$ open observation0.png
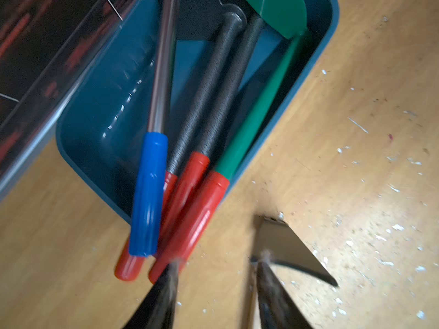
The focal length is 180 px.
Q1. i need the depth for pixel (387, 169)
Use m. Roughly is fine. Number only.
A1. 0.26

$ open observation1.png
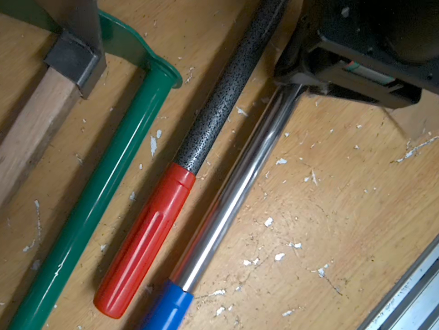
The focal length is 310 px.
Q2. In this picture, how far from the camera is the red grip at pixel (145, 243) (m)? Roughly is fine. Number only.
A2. 0.21

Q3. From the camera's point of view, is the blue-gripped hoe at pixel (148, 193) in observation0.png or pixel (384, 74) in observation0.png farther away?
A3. pixel (384, 74) in observation0.png

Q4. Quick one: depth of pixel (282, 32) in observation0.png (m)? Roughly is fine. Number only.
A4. 0.27

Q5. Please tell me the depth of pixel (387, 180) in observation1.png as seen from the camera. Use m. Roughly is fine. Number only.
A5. 0.31

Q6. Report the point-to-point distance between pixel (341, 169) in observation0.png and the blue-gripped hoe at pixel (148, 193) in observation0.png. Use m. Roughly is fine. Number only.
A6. 0.25

